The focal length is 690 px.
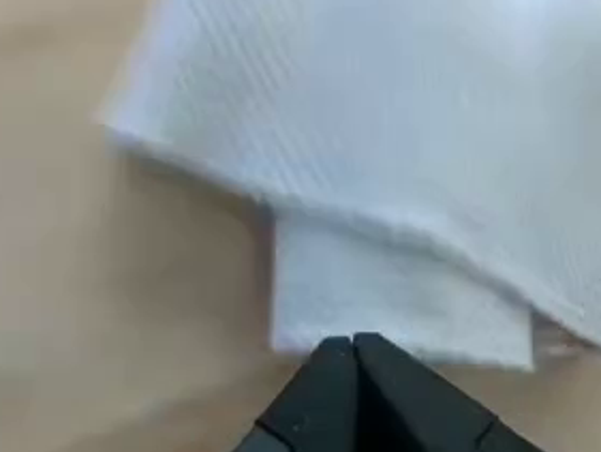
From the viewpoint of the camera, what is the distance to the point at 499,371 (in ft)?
0.497

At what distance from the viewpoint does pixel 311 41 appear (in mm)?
125

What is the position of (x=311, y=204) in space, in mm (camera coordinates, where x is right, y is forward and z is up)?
(2, 123, 4)

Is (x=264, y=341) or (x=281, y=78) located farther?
(x=264, y=341)

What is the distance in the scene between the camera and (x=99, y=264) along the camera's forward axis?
0.140 metres

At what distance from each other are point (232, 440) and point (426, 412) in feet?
0.246

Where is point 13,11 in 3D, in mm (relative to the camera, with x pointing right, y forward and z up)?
(-60, 143, 45)

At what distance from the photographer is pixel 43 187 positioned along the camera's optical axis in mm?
140

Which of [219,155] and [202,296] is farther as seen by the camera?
[202,296]

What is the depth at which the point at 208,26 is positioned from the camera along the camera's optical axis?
123mm

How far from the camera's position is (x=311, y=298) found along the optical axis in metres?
0.125

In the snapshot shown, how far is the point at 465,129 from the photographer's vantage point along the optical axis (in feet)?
0.440

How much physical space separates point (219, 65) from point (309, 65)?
16 mm

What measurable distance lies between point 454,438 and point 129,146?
3.87 inches

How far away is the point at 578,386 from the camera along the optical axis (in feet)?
0.518

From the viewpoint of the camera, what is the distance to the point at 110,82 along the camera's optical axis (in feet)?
0.477

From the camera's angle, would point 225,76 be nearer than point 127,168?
Yes

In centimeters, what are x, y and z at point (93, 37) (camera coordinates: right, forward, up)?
(-4.4, 14.6, 4.0)

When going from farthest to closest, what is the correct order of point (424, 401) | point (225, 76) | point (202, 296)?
1. point (202, 296)
2. point (225, 76)
3. point (424, 401)

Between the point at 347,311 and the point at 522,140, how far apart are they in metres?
0.051

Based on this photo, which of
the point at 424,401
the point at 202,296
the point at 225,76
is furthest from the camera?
the point at 202,296

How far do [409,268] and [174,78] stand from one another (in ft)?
0.182

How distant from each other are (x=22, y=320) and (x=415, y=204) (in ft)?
0.263
